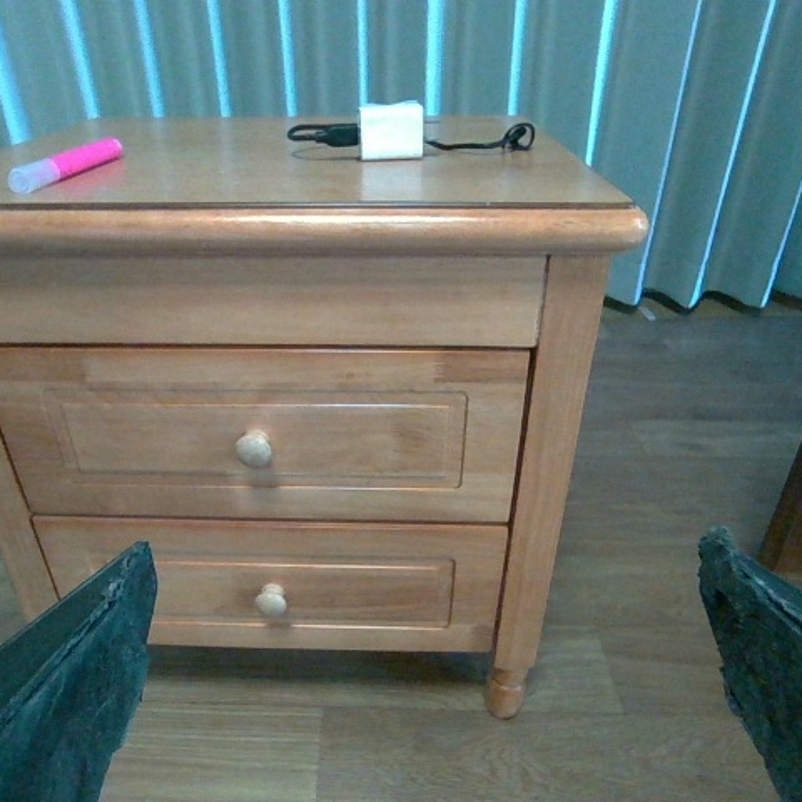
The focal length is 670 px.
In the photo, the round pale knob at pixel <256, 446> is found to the left of the gripper.
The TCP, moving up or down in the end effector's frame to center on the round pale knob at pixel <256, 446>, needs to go 17.9 centimeters down.
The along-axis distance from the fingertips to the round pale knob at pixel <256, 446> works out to 30.2 centimeters.
